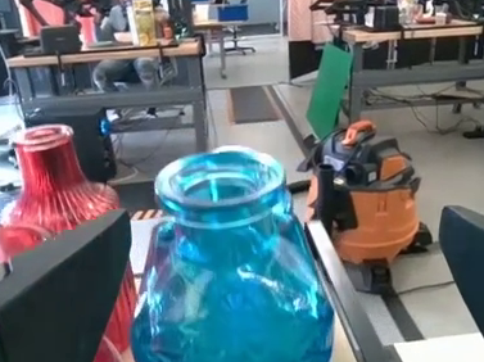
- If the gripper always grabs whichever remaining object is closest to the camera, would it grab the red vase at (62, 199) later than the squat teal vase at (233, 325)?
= yes
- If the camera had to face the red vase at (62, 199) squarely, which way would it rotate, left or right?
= left
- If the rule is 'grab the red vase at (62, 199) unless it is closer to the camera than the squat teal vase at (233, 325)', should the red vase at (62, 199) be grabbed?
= yes
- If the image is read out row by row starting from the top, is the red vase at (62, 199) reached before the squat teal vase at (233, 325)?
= yes
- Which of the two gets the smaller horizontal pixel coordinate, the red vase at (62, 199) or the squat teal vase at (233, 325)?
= the red vase
